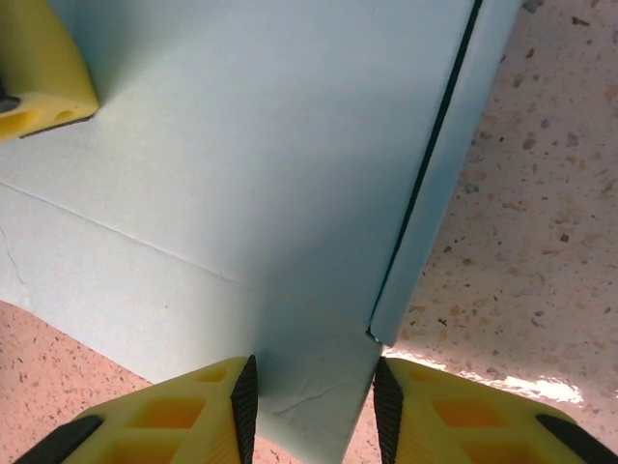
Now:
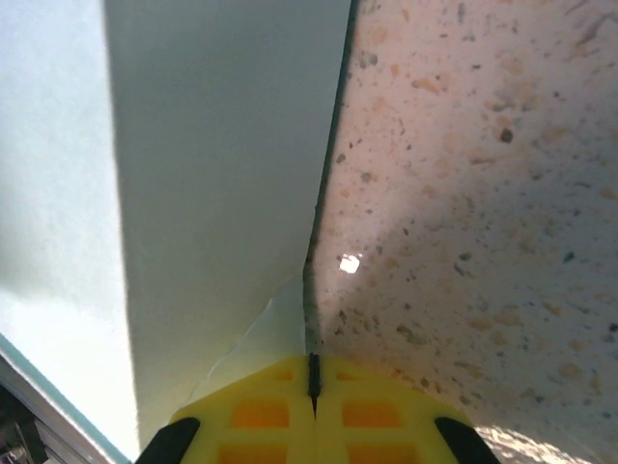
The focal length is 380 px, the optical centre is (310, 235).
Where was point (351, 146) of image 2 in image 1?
[456, 241]
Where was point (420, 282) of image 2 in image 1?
[506, 334]
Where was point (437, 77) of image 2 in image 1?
[519, 202]
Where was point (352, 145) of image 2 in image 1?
[457, 241]
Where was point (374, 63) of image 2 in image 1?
[476, 191]
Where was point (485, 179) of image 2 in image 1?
[551, 263]
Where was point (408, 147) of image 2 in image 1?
[499, 243]
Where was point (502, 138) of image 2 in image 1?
[562, 239]
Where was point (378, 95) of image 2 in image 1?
[478, 210]
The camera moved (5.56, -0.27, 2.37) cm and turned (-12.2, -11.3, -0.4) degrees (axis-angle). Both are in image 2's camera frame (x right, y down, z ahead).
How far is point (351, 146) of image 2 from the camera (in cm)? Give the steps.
Same point in image 1: (456, 241)
Lens distortion: small
Corrected for the turn = (456, 241) rotated by (12.2, 11.3, 0.4) degrees = (555, 157)
Disparity in x = 555 - 351 = 204 px
Pixels from centre = 555 - 310 = 245 px
Depth = (focal length * move right - pixels from centre * move ahead) / disparity = (380 * 5.56 - 245 * 2.37) / 204 = (2112.8 - 580.65) / 204 = 1532.15 / 204 = 7.5 cm
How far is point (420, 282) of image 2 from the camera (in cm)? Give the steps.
Same point in image 1: (506, 334)
Lens distortion: small
Corrected for the turn = (506, 334) rotated by (12.2, 11.3, 0.4) degrees = (603, 260)
Disparity in x = 603 - 420 = 183 px
Pixels from centre = 603 - 310 = 293 px
Depth = (focal length * move right - pixels from centre * move ahead) / disparity = (380 * 5.56 - 293 * 2.37) / 183 = (2112.8 - 694.41) / 183 = 1418.39 / 183 = 7.8 cm
